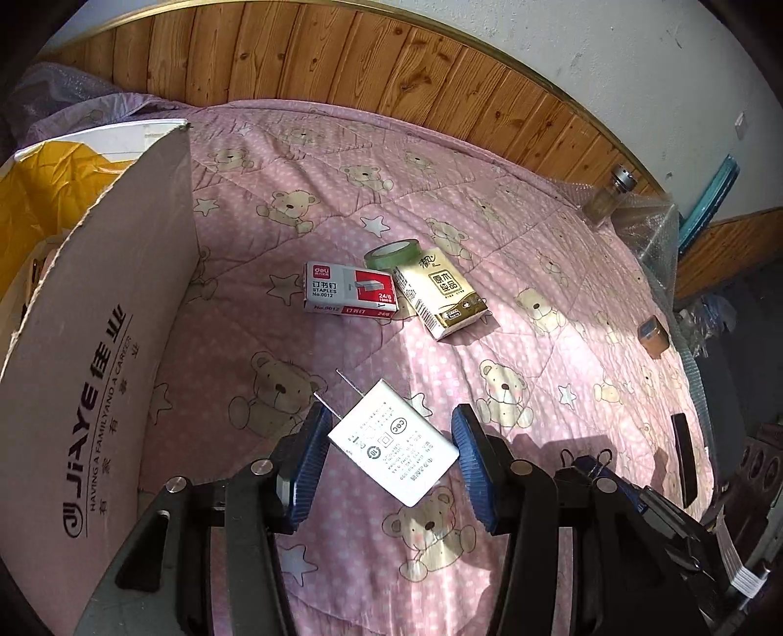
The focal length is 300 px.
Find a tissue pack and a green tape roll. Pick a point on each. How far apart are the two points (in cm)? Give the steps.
Tissue pack: pixel (443, 298), depth ≈ 23.2 cm
Green tape roll: pixel (394, 252), depth ≈ 23.8 cm
Offset in the image plane ≈ 5.4 cm
Depth offset = 23.8 - 23.2 = 0.6 cm
Total distance = √(offset in the image plane² + depth offset²) = √(5.4² + 0.6²) = 5.4 cm
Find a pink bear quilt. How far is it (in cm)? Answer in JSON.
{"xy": [489, 195], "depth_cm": 42.7}
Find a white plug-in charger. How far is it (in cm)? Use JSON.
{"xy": [391, 442], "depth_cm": 9.9}
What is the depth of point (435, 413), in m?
0.207
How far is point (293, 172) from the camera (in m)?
0.285
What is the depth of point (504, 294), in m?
0.303
